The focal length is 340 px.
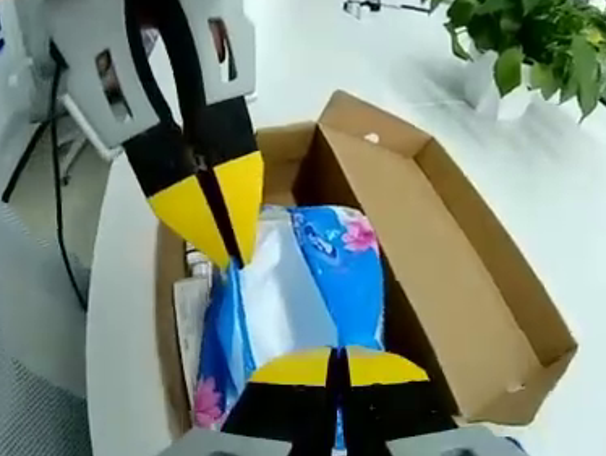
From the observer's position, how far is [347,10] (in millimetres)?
934

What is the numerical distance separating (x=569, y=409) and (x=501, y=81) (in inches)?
16.61

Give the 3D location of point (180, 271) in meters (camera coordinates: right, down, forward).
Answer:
(-0.103, 0.038, 0.273)

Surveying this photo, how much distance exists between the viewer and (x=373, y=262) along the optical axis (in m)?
0.16

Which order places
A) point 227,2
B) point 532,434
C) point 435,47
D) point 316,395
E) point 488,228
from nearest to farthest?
point 316,395, point 227,2, point 532,434, point 488,228, point 435,47

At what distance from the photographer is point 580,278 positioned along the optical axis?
1.003 feet

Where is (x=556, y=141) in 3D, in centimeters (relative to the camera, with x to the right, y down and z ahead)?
(46.7, -15.1, 49.1)

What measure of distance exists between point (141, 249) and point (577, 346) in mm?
429

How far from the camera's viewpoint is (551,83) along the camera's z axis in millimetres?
387

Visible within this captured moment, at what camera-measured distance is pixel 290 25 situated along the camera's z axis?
32.07 inches

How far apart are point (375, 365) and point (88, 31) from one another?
14.2 centimetres

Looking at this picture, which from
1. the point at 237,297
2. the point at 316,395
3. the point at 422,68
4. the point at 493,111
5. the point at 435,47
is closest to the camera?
the point at 316,395

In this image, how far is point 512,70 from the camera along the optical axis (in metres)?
0.37

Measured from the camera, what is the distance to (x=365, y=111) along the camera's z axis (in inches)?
13.34

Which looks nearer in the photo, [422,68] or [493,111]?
[493,111]

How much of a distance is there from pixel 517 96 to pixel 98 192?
1.69m

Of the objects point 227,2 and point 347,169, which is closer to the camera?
point 227,2

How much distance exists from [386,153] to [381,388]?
1.074 ft

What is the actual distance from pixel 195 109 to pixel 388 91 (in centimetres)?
52.4

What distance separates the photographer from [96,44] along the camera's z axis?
0.288ft

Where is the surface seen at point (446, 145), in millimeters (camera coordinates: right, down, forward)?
(210, -120, 461)

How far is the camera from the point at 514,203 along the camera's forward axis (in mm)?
386

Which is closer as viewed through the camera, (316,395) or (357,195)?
(316,395)
